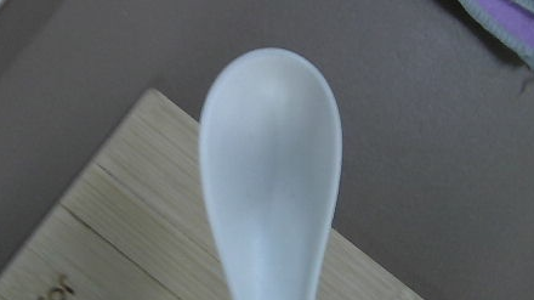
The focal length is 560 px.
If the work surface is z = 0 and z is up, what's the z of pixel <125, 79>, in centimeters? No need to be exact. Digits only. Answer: 0
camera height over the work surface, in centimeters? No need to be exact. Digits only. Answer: 26
